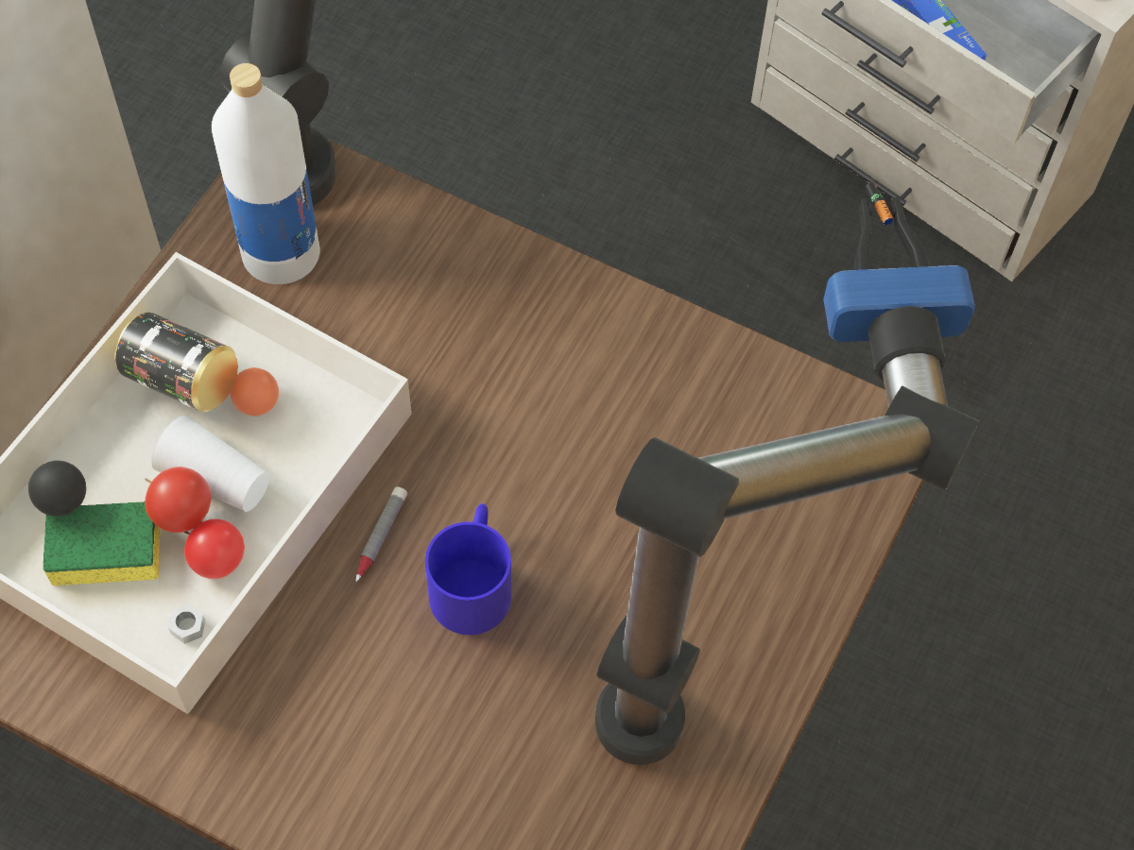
please estimate depth for the cup at 211,463
Use cm. Round it. Spell it out. one hundred ninety-three centimetres
How far from the camera would you say the bottle at 266,179 is? Use cm. Round it. Spell it out. one hundred ninety-four centimetres
What's the camera depth reading for the mug at 469,574? Use cm. Round it. Spell it out. one hundred ninety-four centimetres
How far is the surface at 885,512 from where the picture was taken? Use cm. Round it. Spell it out. one hundred ninety-nine centimetres
If you measured straight from the mug at 469,574 to the can at 176,362 with a ruler, what would you get? Use cm. Round it. Spell it out. thirty-seven centimetres
The surface at 301,226 is how far from the camera? Use cm. Round it. Spell it out. two hundred four centimetres
If I'm looking through this camera, how far away is the can at 176,362? Use cm. Round it. Spell it out. one hundred ninety-four centimetres
